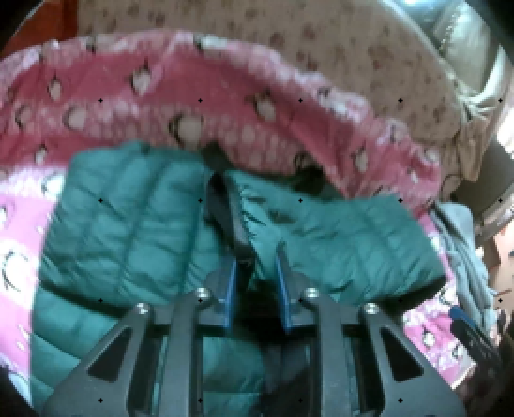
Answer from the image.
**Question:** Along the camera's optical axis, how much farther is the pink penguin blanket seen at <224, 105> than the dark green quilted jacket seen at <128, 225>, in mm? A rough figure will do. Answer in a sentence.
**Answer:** The pink penguin blanket seen at <224, 105> is 103 mm farther back.

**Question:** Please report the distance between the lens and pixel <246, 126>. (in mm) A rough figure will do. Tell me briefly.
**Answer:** Depth: 259 mm.

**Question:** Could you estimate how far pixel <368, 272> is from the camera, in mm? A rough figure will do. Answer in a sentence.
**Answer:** It's about 166 mm away.

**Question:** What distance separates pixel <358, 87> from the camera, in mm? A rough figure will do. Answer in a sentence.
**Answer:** The camera is 272 mm from pixel <358, 87>.

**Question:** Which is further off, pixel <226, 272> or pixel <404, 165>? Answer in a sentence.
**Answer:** Pixel <404, 165>, it's more distant.

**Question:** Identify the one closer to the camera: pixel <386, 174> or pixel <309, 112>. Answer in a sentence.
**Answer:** That would be pixel <309, 112>.

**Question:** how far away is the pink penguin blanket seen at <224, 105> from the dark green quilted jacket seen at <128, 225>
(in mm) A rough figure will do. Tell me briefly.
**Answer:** 196 mm

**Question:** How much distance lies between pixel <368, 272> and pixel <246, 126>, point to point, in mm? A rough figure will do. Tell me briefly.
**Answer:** 234 mm

